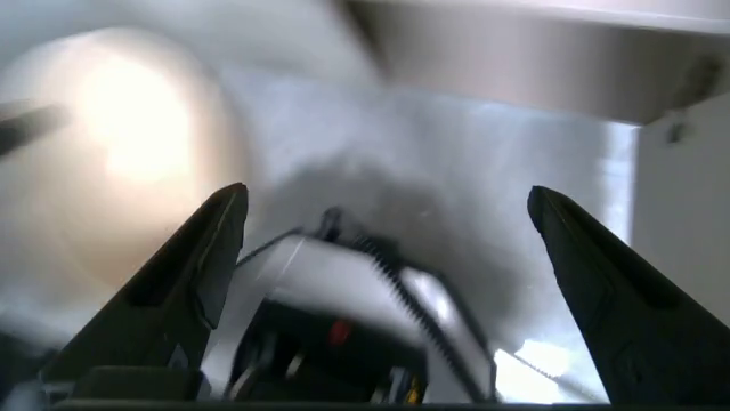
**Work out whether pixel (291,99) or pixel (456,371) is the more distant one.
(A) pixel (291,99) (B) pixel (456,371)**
(A) pixel (291,99)

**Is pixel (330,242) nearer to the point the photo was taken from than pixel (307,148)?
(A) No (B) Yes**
(B) Yes

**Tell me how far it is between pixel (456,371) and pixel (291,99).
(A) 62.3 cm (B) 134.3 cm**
(A) 62.3 cm

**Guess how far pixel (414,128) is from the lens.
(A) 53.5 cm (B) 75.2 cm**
(B) 75.2 cm

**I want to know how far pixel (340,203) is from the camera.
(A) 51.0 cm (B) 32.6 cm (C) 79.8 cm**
(C) 79.8 cm

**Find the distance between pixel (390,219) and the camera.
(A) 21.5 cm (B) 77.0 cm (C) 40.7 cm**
(B) 77.0 cm

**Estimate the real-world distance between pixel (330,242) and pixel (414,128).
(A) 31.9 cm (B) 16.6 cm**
(A) 31.9 cm

